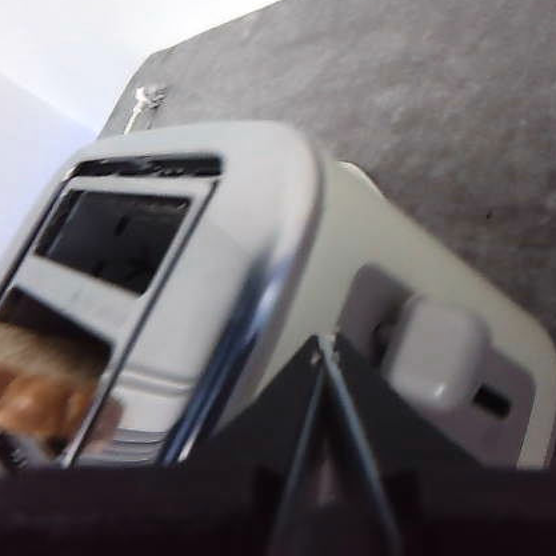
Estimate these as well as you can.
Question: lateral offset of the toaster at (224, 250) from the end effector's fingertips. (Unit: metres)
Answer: Probably 0.029 m to the left.

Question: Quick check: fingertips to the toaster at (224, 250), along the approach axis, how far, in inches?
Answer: That'd be 2.0 in.

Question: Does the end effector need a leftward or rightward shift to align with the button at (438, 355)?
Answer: Going by the photo, right.

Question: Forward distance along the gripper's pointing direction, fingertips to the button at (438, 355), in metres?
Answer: I'd say 0.037 m.

